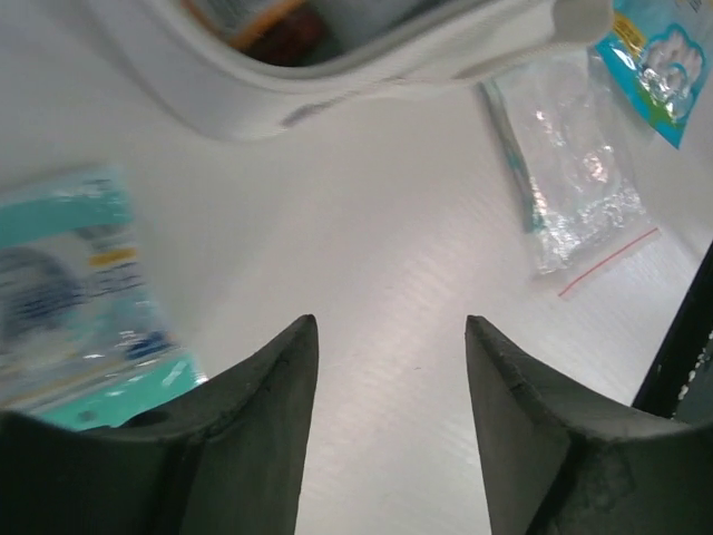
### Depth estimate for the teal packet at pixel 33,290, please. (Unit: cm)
17.1

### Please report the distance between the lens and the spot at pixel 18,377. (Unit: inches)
6.8

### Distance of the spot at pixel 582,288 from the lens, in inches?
10.9

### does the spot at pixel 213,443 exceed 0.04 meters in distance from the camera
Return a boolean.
True

